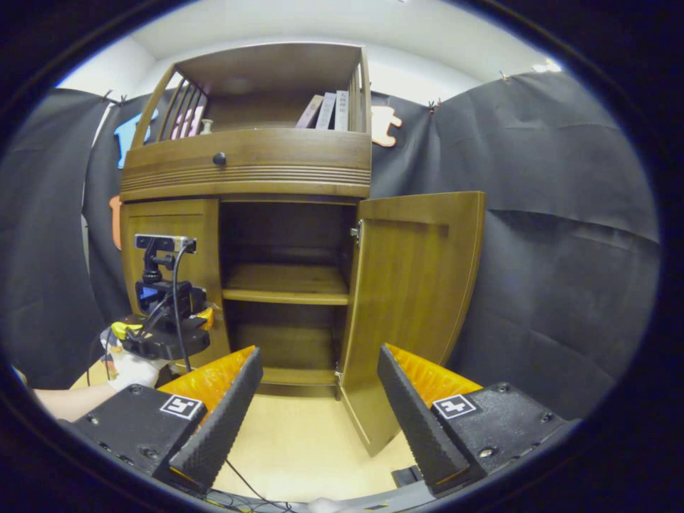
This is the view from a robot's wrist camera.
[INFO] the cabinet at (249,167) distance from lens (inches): 14.6
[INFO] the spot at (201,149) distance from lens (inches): 13.5
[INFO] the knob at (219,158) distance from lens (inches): 13.5
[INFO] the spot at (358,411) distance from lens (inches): 15.7
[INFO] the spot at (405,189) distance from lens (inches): 41.8
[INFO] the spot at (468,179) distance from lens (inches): 33.8
